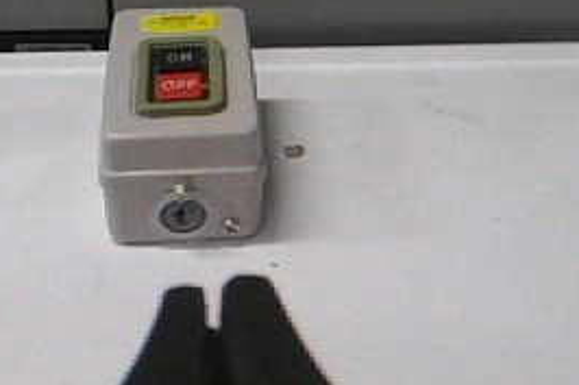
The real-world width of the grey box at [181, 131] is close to 6 centimetres.
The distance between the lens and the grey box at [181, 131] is 37 centimetres.
